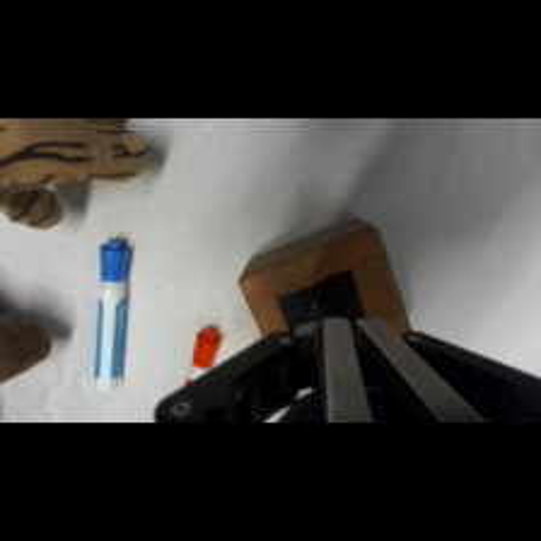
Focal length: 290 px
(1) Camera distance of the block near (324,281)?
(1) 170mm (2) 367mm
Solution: (1)
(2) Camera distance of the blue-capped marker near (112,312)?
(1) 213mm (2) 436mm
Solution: (1)
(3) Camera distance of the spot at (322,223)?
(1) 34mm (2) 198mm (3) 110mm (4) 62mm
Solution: (2)
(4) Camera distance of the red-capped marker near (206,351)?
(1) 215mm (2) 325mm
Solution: (1)
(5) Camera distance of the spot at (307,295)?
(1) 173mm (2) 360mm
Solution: (1)
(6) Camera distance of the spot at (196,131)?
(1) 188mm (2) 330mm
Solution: (1)
